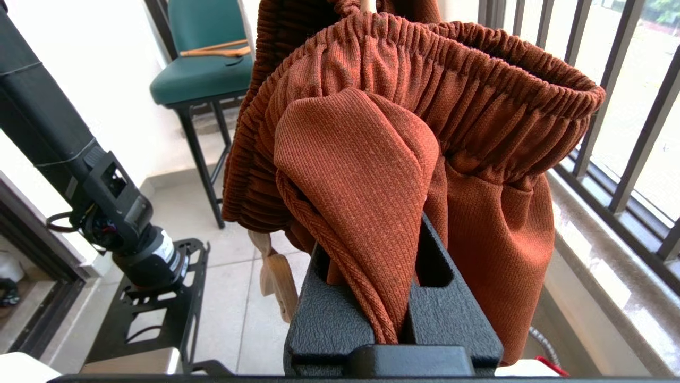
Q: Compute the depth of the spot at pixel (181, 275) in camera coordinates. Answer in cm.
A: 61.0 cm
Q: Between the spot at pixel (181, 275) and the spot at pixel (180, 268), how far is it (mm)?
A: 13 mm
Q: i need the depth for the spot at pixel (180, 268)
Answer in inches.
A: 24.3 in
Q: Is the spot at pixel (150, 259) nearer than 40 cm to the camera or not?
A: nope
